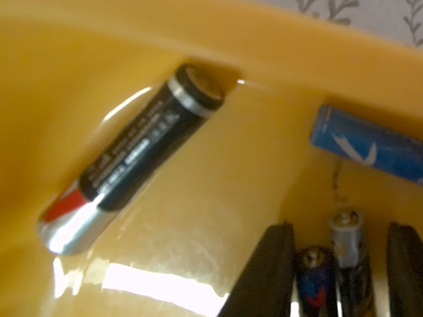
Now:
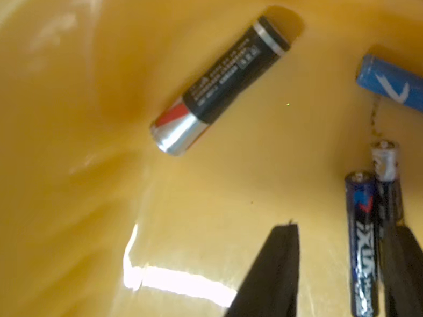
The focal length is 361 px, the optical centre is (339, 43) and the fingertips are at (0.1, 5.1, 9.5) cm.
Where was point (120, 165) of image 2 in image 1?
[5, 264]
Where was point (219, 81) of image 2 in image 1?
[124, 160]
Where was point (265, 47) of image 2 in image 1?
[184, 111]
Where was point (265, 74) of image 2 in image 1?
[189, 141]
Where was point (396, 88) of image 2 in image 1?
[361, 150]
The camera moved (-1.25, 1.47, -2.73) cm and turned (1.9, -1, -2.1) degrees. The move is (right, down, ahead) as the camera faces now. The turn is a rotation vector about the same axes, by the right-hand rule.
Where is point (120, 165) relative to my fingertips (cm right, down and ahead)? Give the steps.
In image 1: (5, 264)
Lens distortion: small
Corrected for the turn = (5, 264) rotated by (-1.9, 1, 2.1) degrees = (2, 265)
Shift in x = 2 - 120 = -118 px
Pixels from centre = 2 - 339 = -337 px
Depth = (focal length * move right - pixels from centre * move ahead) / shift = (361 * (-1.25) - (-337) * (-2.73)) / (-118) = (-451.25 - 920.01) / (-118) = -1371.26 / (-118) = 11.6 cm
Right of the camera: about -7.1 cm
Down from the camera: about 3.7 cm
From the fingertips = (right, down, depth) - fingertips = (-7.1, 3.7, 11.6) - (0.1, 5.1, 9.5) = (-7.2, -1.4, 2.1) cm
Would closing now pinch that exact spot? no
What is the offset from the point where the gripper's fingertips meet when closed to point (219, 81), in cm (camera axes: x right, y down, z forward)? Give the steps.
In image 1: (124, 160)
Lens distortion: small
Corrected for the turn = (124, 160) rotated by (-1.9, 1, 2.1) degrees = (126, 164)
Shift in x = 126 - 219 = -93 px
Pixels from centre = 126 - 339 = -213 px
Depth = (focal length * move right - pixels from centre * move ahead) / shift = (361 * (-1.25) - (-213) * (-2.73)) / (-93) = (-451.25 - 581.49) / (-93) = -1032.74 / (-93) = 11.1 cm
Right of the camera = (x - centre x) * depth / focal length = (219 - 339) * 11.1 / 361 = -3.7 cm
Down from the camera = (y - centre y) * depth / focal length = (81 - 43) * 11.1 / 361 = 1.2 cm
From the fingertips = (right, down, depth) - fingertips = (-3.7, 1.2, 11.1) - (0.1, 5.1, 9.5) = (-3.8, -3.9, 1.6) cm
Would closing now pinch that exact spot? no
